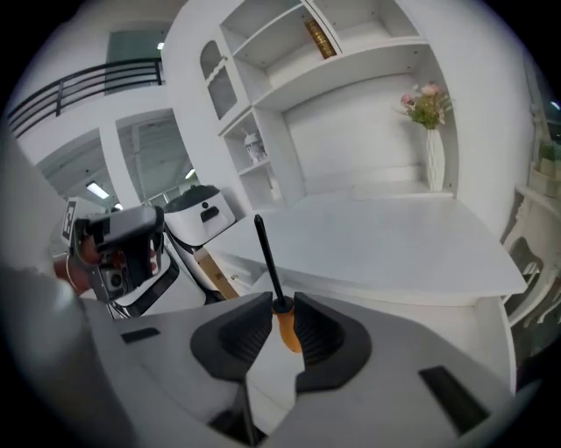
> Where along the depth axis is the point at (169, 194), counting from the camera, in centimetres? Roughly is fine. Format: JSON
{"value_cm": 430}
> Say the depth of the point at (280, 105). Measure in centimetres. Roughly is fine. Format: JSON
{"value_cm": 53}
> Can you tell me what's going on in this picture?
A gripper holds a thin tool with a black shaft and an orange handle in front of a white desk with built-in shelves, with other robotic equipment off to the left.
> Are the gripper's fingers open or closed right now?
Closed on an object
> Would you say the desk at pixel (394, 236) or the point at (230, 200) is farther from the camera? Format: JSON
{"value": "point at (230, 200)"}
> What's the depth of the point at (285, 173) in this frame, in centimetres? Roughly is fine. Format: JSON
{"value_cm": 65}
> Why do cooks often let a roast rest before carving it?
Resting helps the meat hold on to its juices when it is sliced.
